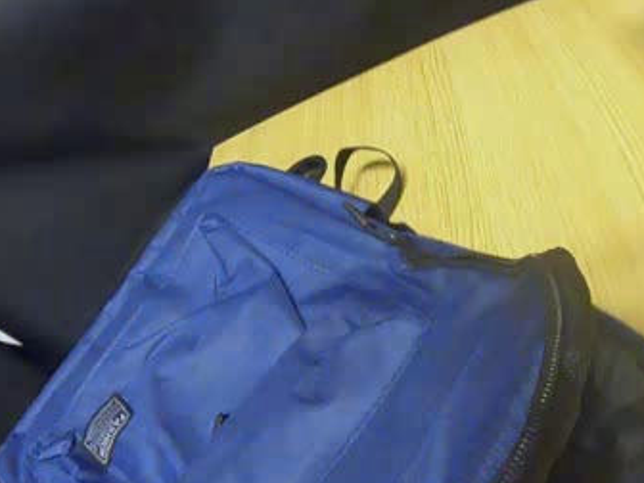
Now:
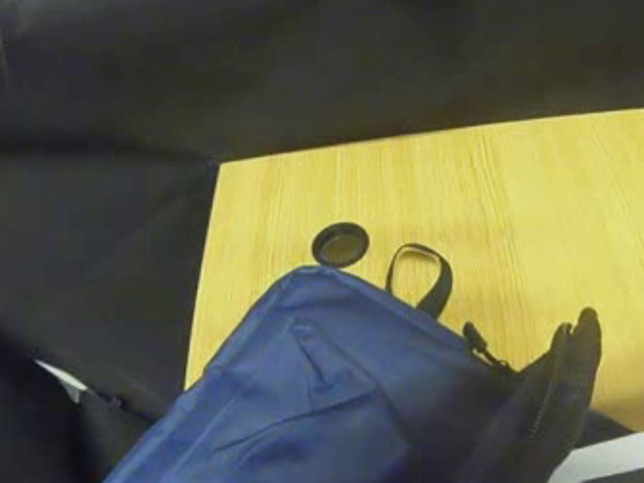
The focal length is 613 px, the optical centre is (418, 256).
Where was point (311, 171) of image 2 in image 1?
[284, 128]
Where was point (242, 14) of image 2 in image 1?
out of view
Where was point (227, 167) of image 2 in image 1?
[219, 147]
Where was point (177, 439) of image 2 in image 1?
[99, 344]
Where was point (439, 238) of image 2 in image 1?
[393, 145]
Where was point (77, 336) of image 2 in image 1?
hidden
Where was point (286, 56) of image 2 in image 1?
[202, 18]
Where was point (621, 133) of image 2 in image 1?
[566, 4]
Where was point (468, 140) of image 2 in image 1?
[419, 57]
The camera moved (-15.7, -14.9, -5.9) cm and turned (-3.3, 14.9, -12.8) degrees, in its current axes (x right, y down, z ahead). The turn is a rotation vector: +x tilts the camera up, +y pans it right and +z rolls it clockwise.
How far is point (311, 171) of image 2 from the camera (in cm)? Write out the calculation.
In image 1: (284, 128)
Lens distortion: too large to triangulate
Depth by eye ≈ 67.9 cm
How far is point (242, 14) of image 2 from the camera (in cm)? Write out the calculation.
In image 1: out of view, so can't triangulate
Depth by eye ≈ 45.8 cm
